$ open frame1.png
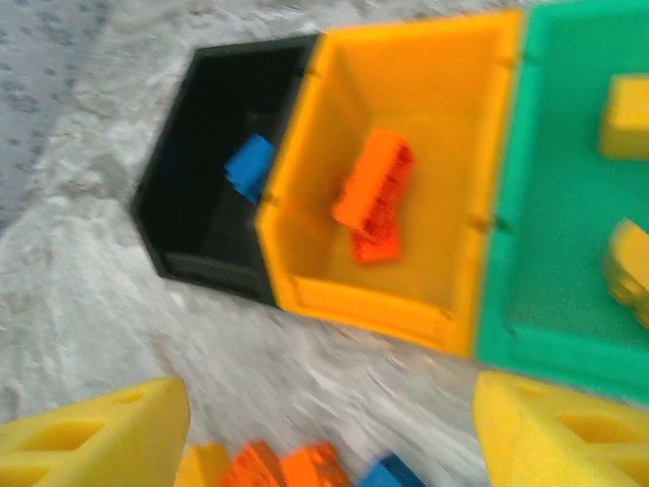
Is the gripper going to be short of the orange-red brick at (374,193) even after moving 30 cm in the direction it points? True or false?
false
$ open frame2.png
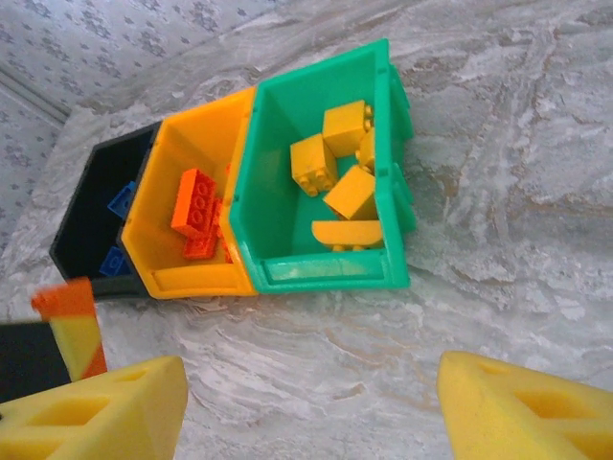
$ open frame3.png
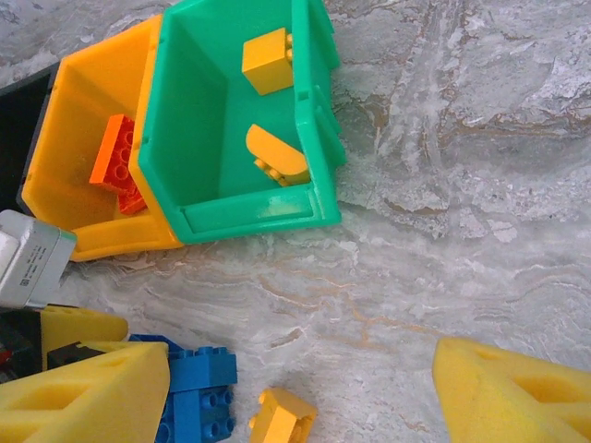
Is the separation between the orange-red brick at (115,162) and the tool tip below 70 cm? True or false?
true
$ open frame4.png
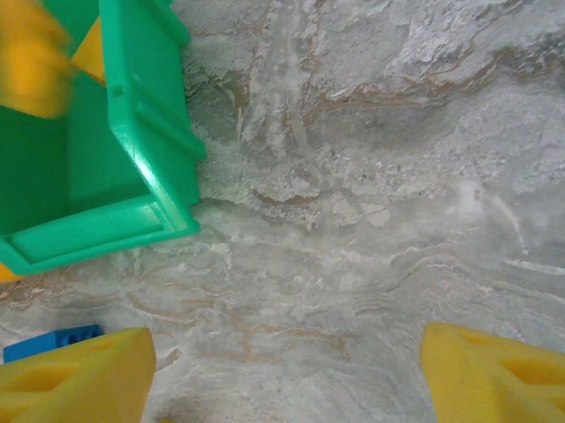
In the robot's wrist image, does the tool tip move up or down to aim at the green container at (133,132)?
up
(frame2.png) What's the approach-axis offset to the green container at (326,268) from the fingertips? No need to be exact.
16 cm
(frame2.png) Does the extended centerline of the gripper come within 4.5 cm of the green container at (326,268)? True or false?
false
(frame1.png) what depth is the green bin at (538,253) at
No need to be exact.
23 cm
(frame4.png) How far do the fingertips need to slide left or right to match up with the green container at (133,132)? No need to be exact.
left 7 cm
